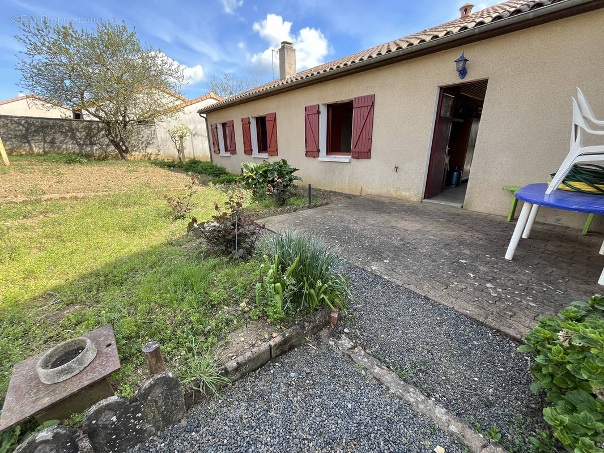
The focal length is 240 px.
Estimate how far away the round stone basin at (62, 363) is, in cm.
113.3
